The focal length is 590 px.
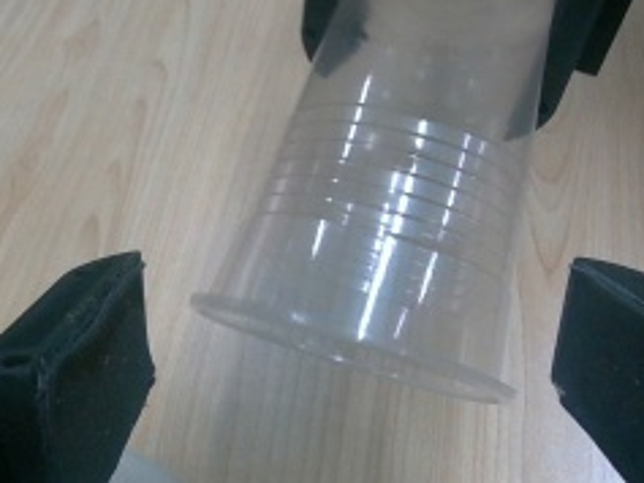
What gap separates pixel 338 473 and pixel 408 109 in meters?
0.144

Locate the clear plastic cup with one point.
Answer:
(403, 207)

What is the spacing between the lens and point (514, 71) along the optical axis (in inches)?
5.10

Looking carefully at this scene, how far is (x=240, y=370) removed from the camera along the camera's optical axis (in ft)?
0.796

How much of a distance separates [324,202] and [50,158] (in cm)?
27.1

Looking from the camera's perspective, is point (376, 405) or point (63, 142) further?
point (63, 142)

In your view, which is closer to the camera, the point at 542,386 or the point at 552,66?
the point at 552,66

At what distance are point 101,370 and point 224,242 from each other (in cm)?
20.2

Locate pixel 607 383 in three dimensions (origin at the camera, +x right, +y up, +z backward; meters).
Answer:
(0.042, -0.021, -0.087)

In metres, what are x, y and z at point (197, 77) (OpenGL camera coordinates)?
(-0.074, 0.097, -0.350)

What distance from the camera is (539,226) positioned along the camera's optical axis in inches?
10.03

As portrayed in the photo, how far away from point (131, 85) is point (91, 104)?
2.7cm

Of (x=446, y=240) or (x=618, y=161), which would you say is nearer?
(x=446, y=240)

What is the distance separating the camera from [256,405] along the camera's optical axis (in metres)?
0.233

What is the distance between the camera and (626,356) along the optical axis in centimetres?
8.3

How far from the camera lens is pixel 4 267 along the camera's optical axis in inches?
11.76

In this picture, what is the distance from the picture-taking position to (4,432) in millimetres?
64

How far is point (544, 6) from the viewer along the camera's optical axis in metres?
0.133
